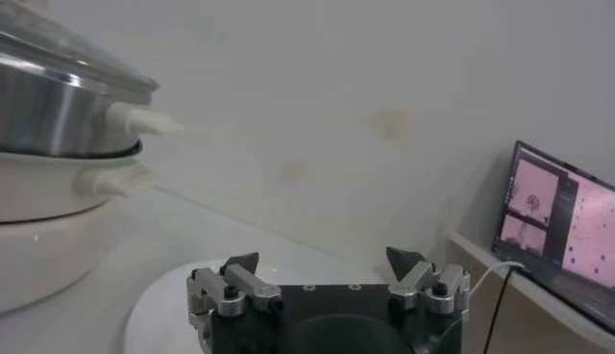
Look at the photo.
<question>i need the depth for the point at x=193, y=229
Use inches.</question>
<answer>I'd estimate 21.8 inches.</answer>
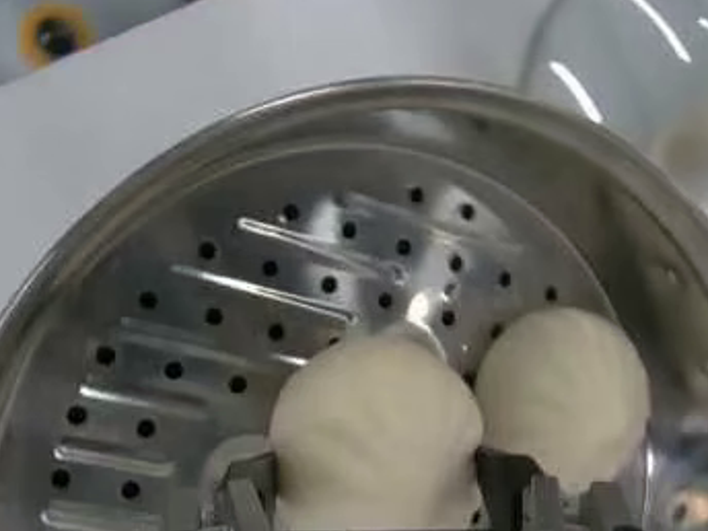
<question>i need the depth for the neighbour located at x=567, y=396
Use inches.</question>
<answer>I'd estimate 10.0 inches.</answer>
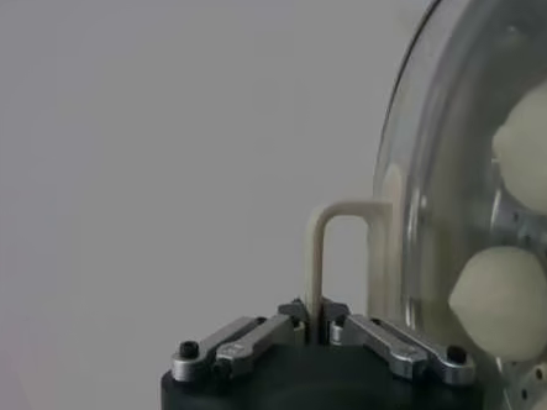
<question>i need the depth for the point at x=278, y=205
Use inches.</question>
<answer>I'd estimate 21.6 inches.</answer>
